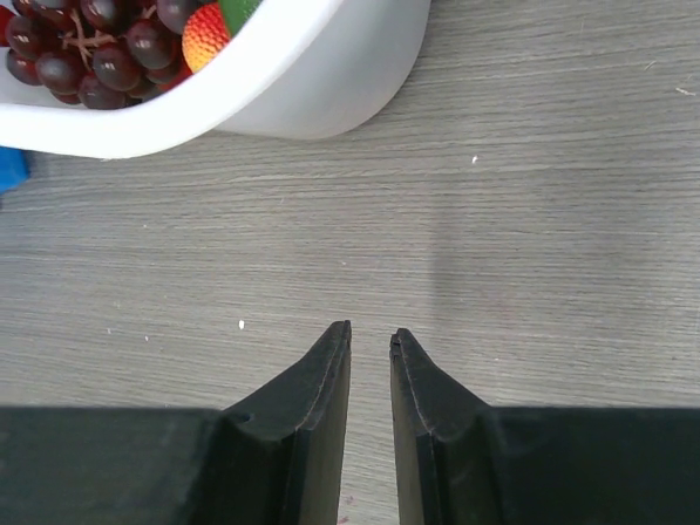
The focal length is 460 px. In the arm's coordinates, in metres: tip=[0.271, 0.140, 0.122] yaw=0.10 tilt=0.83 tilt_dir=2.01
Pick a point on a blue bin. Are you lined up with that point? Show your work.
Blue bin: at (14, 170)
Going straight down, the gripper lands at: (438, 296)
Gap right in the image ≈ -0.289 m
Gap up in the image ≈ 0.074 m
Image right, in the arm's axes = (cos(yaw), sin(yaw)) = (cos(0.10), sin(0.10)) = (0.995, 0.100)
Image up, in the arm's axes = (-sin(yaw), cos(yaw)) = (-0.100, 0.995)
Move = gap right * image right + gap up * image up = -0.289 * (0.995, 0.100) + 0.074 * (-0.100, 0.995) = (-0.295, 0.045) m
Goal = tip + move = (0.271, 0.140) + (-0.295, 0.045) = (-0.024, 0.185) m
Length of the move = sqrt((-0.295)^2 + 0.045^2) = 0.298 m
Lined up (within 0.02 m)? 0.298 >= 0.02, so no
